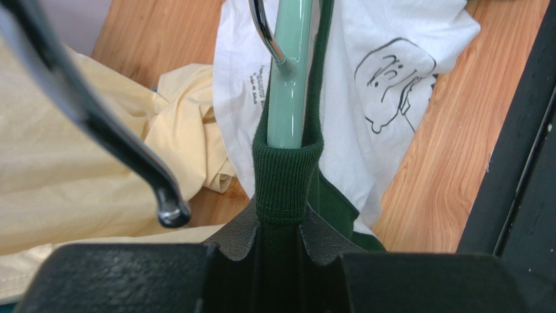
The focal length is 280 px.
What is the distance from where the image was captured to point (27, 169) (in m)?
0.233

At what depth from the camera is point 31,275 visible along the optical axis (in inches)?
6.46

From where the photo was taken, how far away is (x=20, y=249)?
0.582 ft

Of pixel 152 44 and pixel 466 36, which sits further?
pixel 152 44

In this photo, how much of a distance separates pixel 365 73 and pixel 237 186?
233 millimetres

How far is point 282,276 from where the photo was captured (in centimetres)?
9.5

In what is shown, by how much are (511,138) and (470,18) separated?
14.7 centimetres

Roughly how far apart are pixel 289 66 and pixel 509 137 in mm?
332

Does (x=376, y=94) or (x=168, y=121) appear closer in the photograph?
(x=376, y=94)

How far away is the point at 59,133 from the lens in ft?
0.912

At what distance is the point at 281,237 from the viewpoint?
0.096 m

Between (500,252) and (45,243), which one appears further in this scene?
(500,252)

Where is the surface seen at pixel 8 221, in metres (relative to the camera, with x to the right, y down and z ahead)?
(-0.181, 0.041, 0.185)

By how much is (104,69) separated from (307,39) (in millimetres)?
379

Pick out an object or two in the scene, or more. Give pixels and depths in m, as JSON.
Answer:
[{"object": "ribbed green collar", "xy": [287, 176], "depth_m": 0.096}]

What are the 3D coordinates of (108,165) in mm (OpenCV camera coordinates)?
(-199, 7, 320)

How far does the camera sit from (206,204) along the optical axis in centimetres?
43.0

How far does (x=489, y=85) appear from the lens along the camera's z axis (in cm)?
32.7
